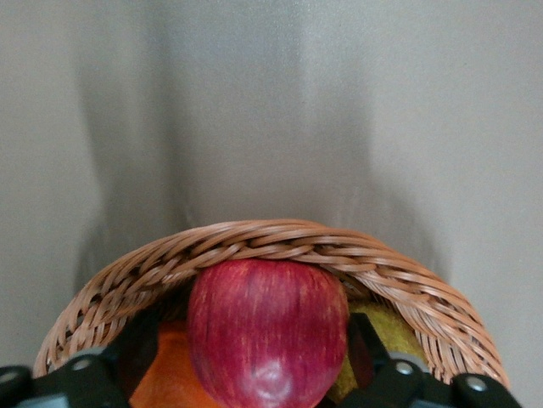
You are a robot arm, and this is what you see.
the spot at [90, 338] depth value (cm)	15.3
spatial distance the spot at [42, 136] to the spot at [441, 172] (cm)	23.0
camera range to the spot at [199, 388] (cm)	14.5
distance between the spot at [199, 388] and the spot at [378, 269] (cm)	9.5
